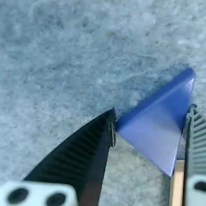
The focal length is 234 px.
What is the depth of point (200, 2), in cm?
9.5
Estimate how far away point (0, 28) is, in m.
0.103
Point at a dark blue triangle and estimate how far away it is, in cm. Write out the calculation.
Pixel: (156, 126)
Edge pixels: (132, 109), (183, 123)
Size in pixels = sqrt((183 - 132)^2 + (123 - 109)^2) = 53 px
Physical size: about 2.6 cm
Distance from the camera = focal length * physical size / size in pixels = 234 * 2.6 / 53 = 11.5 cm
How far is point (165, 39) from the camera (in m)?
0.102
